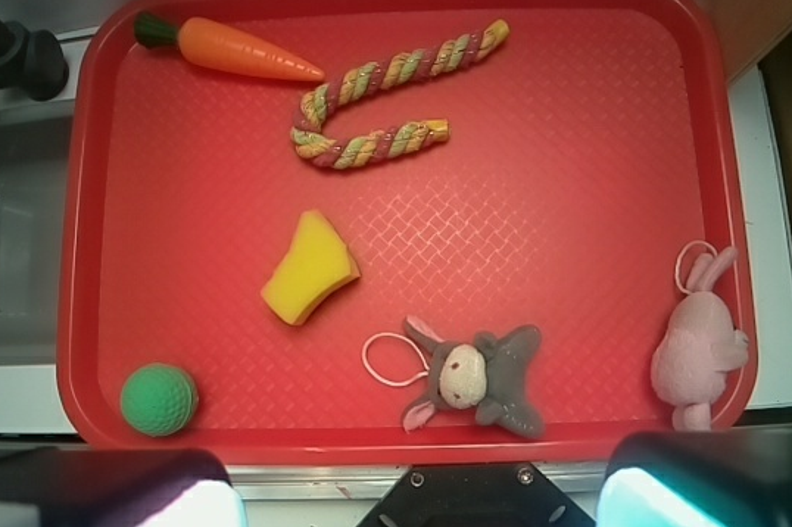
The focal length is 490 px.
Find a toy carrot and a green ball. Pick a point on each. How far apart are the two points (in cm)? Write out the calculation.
Toy carrot: at (236, 47), depth ≈ 34.6 cm
Green ball: at (158, 398), depth ≈ 29.5 cm
Difference across the image ≈ 24.8 cm
Depth difference = 34.6 - 29.5 = 5.1 cm
Distance = √(difference across the image² + depth difference²) = √(24.8² + 5.1²) = 25.3 cm
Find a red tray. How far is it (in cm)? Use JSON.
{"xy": [90, 239], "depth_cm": 33.8}
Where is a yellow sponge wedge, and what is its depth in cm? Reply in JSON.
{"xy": [308, 268], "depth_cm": 31.4}
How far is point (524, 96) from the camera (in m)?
0.362
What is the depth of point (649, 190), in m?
0.357
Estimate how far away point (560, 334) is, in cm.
34.4
